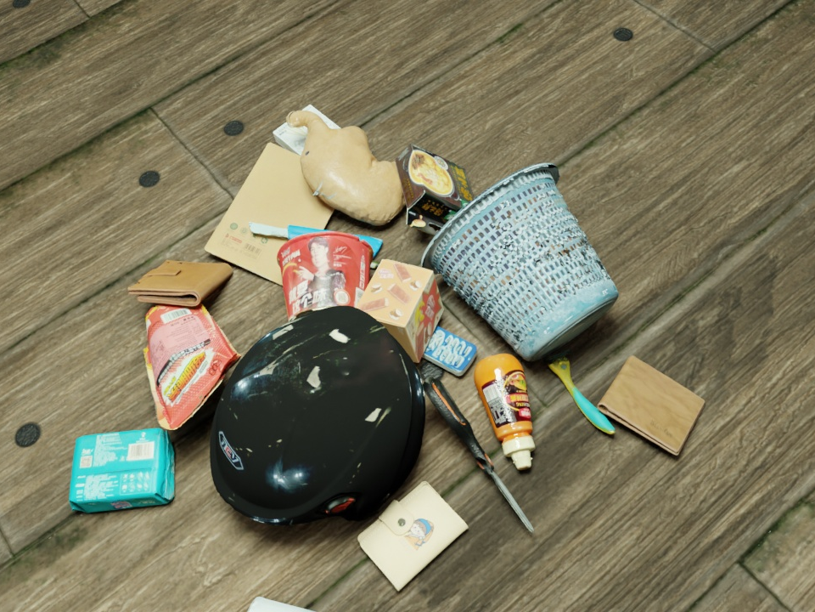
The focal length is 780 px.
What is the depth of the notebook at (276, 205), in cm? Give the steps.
Edge pixels: (299, 156), (233, 264)
Real size across the view ≈ 19.5 cm
Size in pixels = √((299 − 233)² + (264 − 156)²) = 127 px
Depth = focal length × real size / size in pixels = 780 × 19.5 / 127 = 119.8 cm
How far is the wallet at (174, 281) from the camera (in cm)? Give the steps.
Edge pixels: (128, 291), (232, 269)
Real size across the view ≈ 15.3 cm
Size in pixels = √((232 − 128)² + (291 − 269)²) = 106 px
Depth = focal length × real size / size in pixels = 780 × 15.3 / 106 = 112.6 cm
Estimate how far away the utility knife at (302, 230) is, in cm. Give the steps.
Edge pixels: (249, 223), (381, 248)
Real size across the view ≈ 20.1 cm
Size in pixels = √((381 − 249)² + (248 − 223)²) = 134 px
Depth = focal length × real size / size in pixels = 780 × 20.1 / 134 = 117.0 cm
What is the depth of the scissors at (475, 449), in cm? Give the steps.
Edge pixels: (430, 364), (527, 530)
Real size across the view ≈ 24.4 cm
Size in pixels = √((527 − 430)² + (530 − 364)²) = 192 px
Depth = focal length × real size / size in pixels = 780 × 24.4 / 192 = 99.1 cm
